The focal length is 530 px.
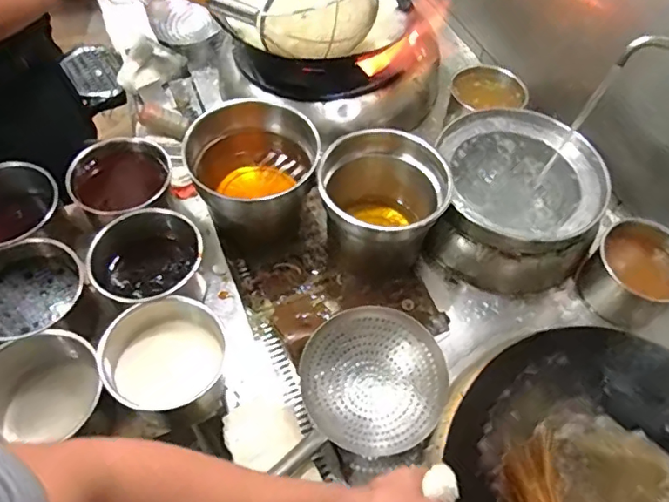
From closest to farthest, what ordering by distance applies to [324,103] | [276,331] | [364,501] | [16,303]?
1. [364,501]
2. [16,303]
3. [276,331]
4. [324,103]

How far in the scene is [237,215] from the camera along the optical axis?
0.914 m

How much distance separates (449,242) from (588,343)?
0.330 metres

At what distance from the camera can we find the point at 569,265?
95.4 cm

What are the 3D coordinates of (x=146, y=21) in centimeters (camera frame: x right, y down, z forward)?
(-48.9, -59.8, 136.8)

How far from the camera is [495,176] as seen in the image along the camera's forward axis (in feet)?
3.170

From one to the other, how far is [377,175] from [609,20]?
2.004 ft

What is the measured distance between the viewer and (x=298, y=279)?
0.973 m

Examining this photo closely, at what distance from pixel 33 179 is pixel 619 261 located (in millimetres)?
1052

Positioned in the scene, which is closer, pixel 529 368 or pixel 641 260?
pixel 529 368

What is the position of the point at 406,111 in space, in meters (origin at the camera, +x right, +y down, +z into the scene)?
(0.157, -0.303, 1.147)

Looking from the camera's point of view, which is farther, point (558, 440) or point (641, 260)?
point (641, 260)

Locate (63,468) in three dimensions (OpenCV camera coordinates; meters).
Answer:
(-0.196, 0.157, 0.379)

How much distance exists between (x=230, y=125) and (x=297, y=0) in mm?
270

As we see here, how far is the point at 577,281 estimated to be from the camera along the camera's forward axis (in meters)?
0.987

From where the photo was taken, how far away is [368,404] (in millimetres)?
854

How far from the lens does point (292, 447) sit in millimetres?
758

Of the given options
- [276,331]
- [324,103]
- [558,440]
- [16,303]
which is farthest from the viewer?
[324,103]

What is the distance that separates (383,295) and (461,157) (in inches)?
11.68

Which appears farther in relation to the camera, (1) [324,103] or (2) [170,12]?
(2) [170,12]

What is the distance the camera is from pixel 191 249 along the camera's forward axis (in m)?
0.881

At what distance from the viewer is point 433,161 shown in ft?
2.880

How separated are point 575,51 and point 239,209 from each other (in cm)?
82.7
